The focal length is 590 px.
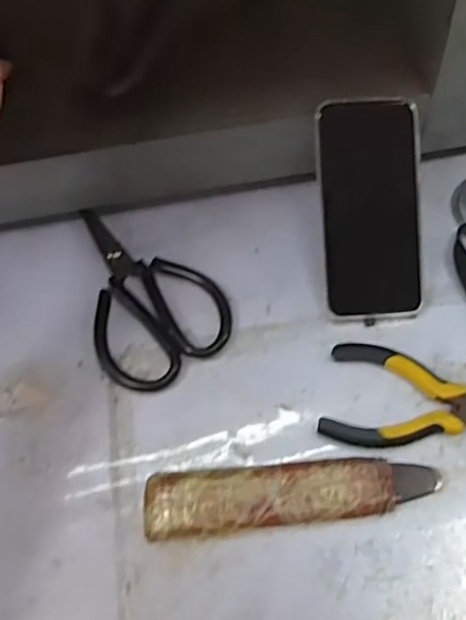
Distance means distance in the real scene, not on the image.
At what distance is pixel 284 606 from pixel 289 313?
0.641 ft

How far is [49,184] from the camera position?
1.436 ft

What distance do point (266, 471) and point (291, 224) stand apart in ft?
0.645

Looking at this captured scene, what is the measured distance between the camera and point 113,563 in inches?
15.98

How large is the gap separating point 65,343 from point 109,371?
0.042 metres

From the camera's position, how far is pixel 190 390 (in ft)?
1.461

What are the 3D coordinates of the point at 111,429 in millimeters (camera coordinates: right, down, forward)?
(-82, 81, 442)

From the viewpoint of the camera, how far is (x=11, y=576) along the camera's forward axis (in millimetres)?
414

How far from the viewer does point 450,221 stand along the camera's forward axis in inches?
18.40

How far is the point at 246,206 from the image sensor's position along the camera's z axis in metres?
0.493

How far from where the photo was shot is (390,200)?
16.68 inches

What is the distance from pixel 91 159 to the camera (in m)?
0.438

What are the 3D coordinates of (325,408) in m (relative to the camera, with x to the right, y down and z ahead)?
(0.068, 0.067, 0.423)

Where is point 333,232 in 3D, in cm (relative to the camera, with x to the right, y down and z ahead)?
(7.8, -6.0, 43.2)

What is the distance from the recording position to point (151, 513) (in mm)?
400
